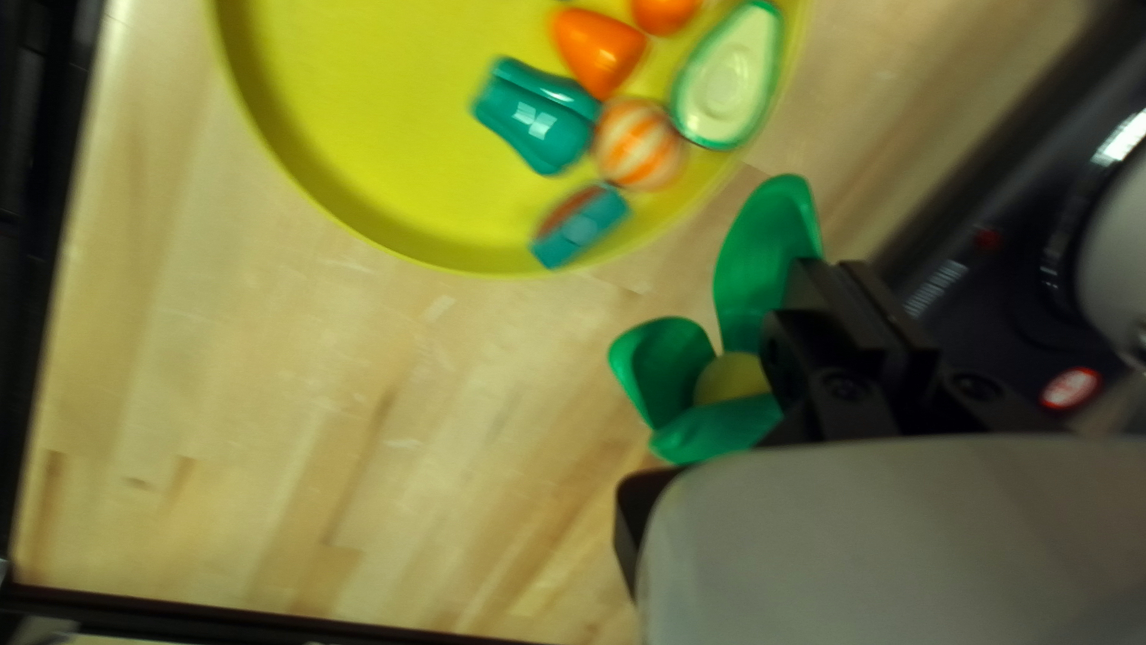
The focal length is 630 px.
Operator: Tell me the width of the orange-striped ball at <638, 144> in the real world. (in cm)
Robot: 4.4
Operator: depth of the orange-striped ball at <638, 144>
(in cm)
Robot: 30.0
